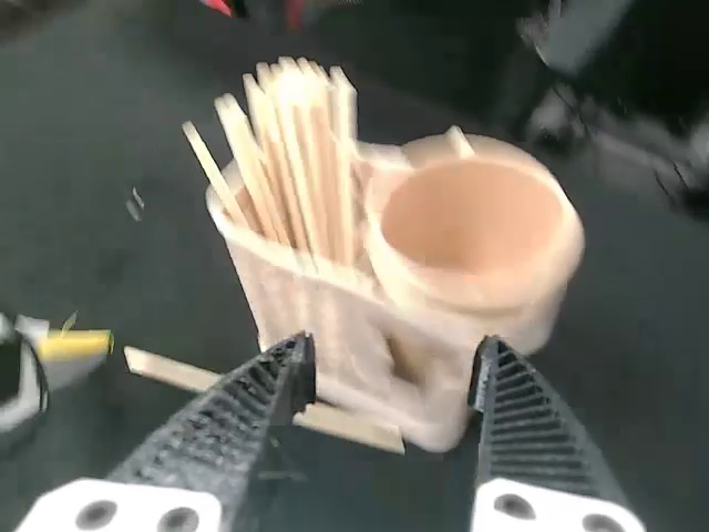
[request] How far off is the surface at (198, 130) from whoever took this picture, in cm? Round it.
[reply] approx. 46 centimeters
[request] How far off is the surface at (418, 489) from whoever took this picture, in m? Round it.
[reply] approx. 0.30 meters
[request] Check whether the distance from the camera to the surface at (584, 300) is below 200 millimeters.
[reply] no
